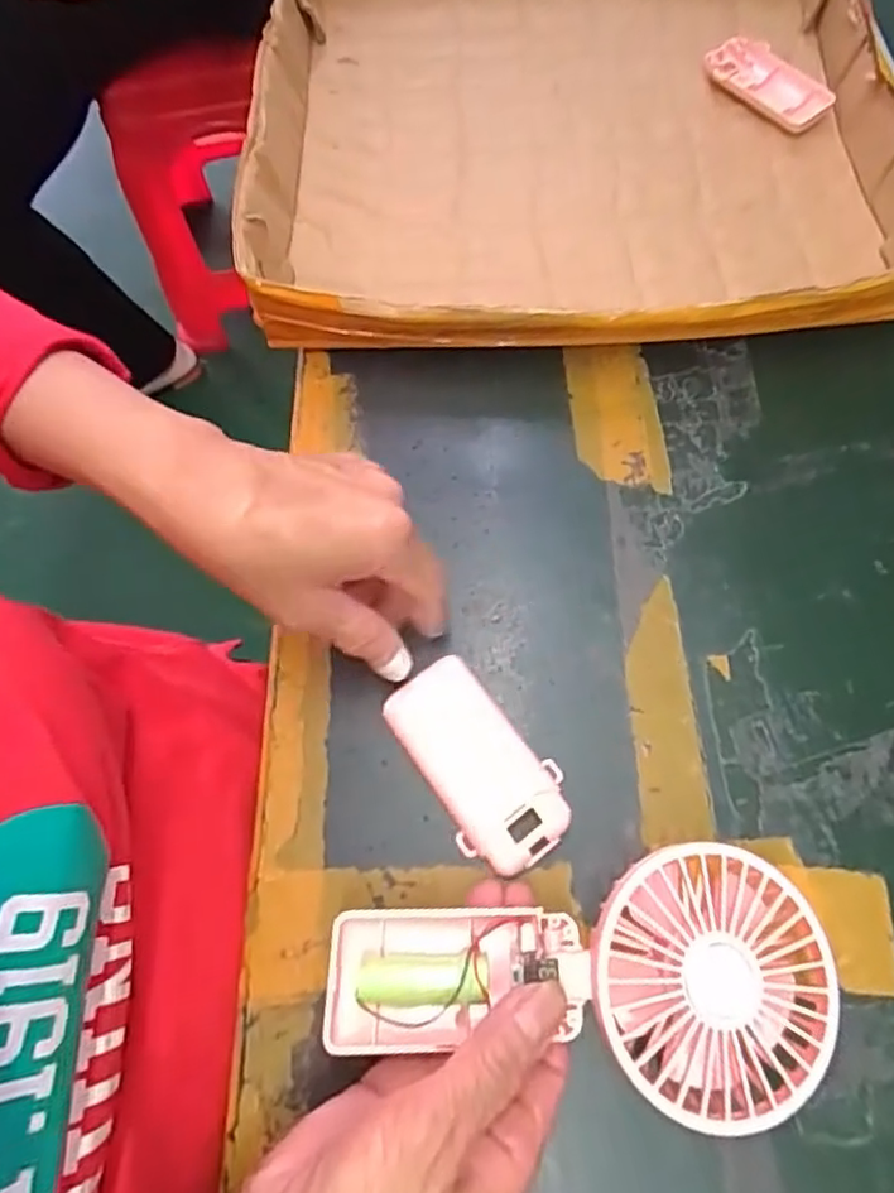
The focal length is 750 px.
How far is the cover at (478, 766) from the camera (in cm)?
33.8
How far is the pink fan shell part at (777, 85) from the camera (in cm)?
55.2
